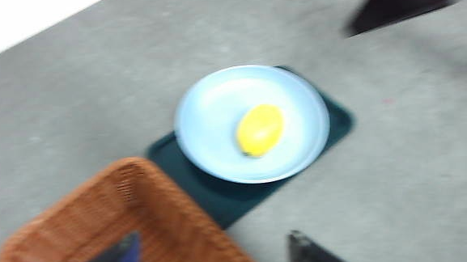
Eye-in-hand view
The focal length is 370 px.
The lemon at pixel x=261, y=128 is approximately 70 millimeters in width.
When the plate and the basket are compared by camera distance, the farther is the plate.
